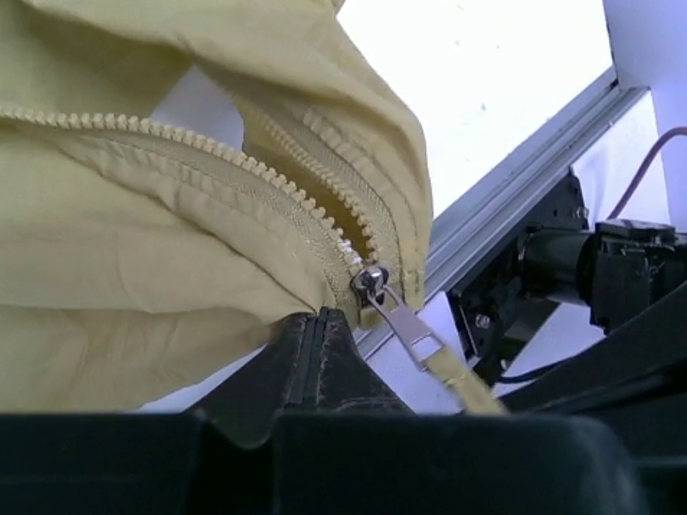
- Depth ordering question: pixel (487,325) in front of pixel (264,271) relative to the camera? Return JSON.
- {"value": false}
- Say which is more distant from the camera: pixel (185,222) or pixel (591,207). Return JSON.
- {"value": "pixel (591,207)"}
- What's the z-distance of pixel (172,266) from the camera? (in mm) A rough figure will do. Return JSON.
- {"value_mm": 165}
- Please compute the straight-line distance between pixel (72,48) and pixel (172,266). (in mm) A rough figure will do. Return JSON.
- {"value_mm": 139}
- What's the range from the camera to pixel (441,301)? (in mm) A rough figure will do. Return JSON.
- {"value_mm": 435}
- Does pixel (72,48) fall at a range of less than 430 millimetres from the camera? Return JSON.
- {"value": true}
- What distance separates pixel (264,271) from pixel (591,207)? (in mm) A rough figure will do. Return JSON.
- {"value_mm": 502}
